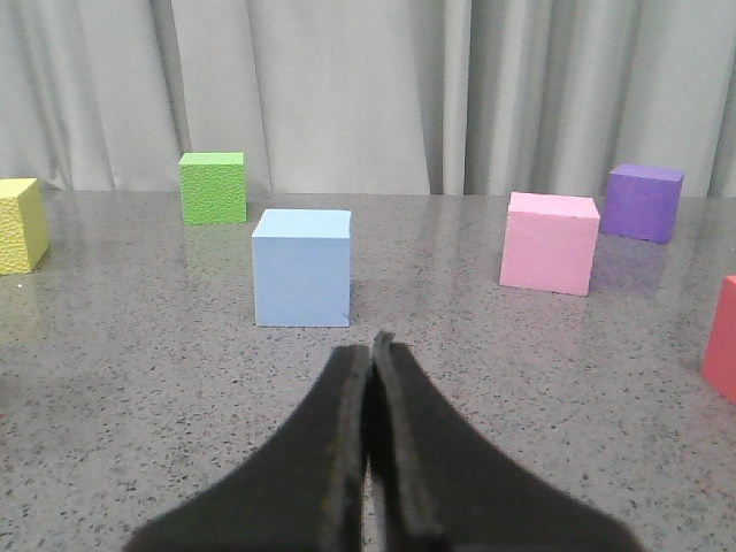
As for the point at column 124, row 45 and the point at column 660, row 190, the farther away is the point at column 124, row 45.
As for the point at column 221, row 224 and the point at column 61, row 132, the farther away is the point at column 61, row 132.
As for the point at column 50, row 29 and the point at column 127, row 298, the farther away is the point at column 50, row 29.
